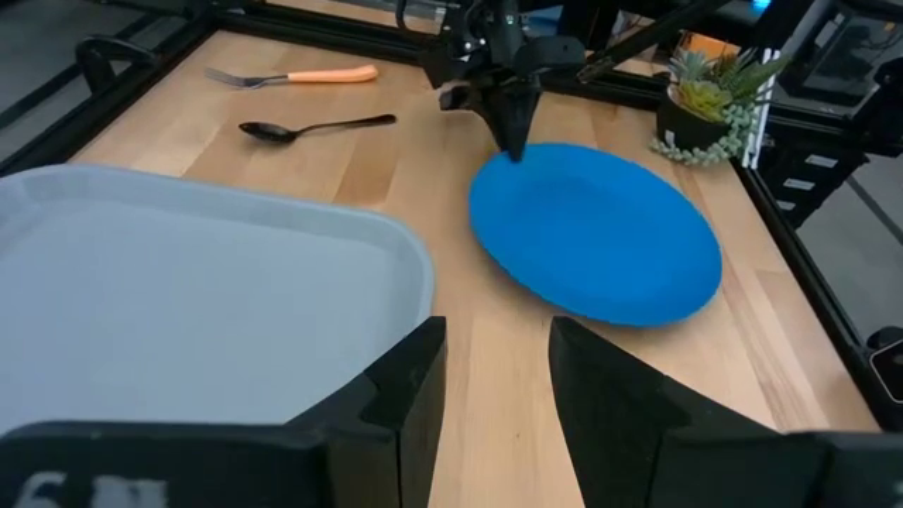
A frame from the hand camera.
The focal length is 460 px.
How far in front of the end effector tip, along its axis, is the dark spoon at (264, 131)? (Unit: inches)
It's 15.4 in.
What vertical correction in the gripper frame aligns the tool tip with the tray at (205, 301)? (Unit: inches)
It's 3.6 in down in the gripper's frame.
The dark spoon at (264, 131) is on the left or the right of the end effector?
It's left for the dark spoon at (264, 131).
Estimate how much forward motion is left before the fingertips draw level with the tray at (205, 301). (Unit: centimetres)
That'd be 21.3 cm.
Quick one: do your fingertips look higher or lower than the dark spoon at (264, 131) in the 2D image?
In the 2D image, the fingertips appear lower than the dark spoon at (264, 131).
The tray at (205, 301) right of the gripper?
No.
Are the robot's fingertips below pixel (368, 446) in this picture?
No.
